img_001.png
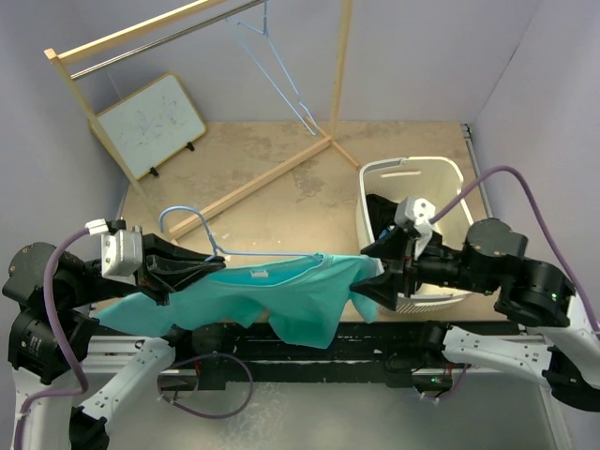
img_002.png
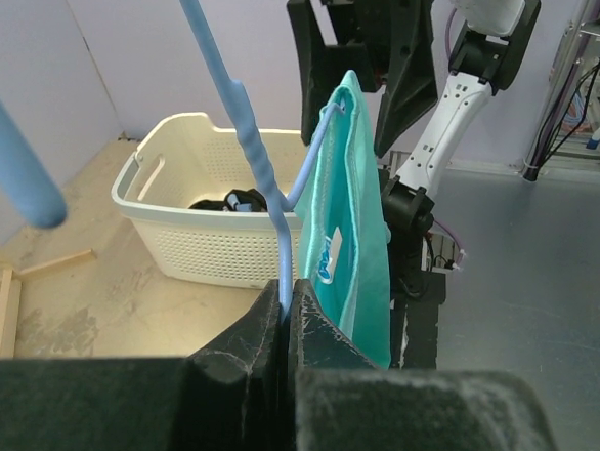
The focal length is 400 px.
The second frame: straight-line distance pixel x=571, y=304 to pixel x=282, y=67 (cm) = 71.9
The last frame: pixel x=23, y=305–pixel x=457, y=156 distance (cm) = 91.7
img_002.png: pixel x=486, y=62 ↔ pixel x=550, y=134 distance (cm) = 32.8
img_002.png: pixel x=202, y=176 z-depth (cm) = 84.2
